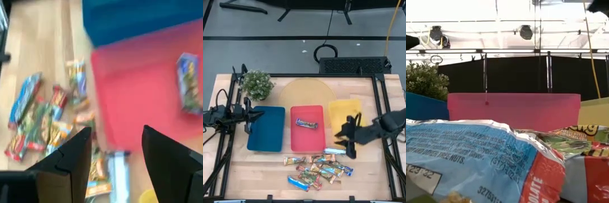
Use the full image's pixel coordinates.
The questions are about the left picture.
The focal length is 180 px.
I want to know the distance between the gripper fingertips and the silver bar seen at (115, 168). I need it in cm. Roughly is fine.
18 cm.
